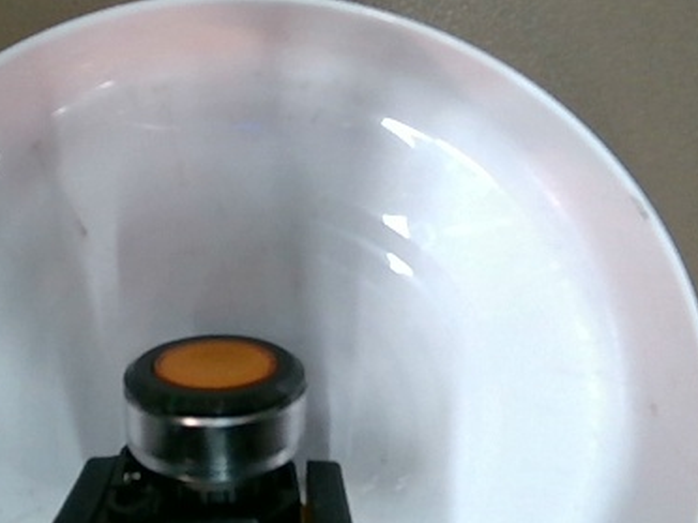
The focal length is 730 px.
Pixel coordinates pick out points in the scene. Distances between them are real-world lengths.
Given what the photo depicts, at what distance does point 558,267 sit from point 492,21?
0.170 feet

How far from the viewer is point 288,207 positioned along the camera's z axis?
0.146 m

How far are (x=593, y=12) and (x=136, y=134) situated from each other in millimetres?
96

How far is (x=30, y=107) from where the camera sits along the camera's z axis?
132mm

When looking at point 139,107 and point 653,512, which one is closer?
point 139,107

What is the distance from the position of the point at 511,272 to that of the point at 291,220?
0.151ft

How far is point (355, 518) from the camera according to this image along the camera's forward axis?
6.37 inches

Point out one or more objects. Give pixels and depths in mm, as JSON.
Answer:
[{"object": "orange switch", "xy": [214, 417], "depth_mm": 125}]

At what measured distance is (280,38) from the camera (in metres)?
0.133

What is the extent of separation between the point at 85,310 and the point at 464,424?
84mm

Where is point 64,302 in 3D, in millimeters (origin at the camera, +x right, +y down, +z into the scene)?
(-59, 9, 145)

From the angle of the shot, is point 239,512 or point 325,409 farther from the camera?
point 325,409

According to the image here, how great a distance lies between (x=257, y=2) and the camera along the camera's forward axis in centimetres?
12.7

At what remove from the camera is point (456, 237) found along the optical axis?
150 mm

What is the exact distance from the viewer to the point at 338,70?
13.7cm

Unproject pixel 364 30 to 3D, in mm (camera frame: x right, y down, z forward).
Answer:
(3, -42, 132)

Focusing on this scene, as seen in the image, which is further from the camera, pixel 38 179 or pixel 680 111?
pixel 680 111

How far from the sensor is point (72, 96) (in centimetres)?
13.4
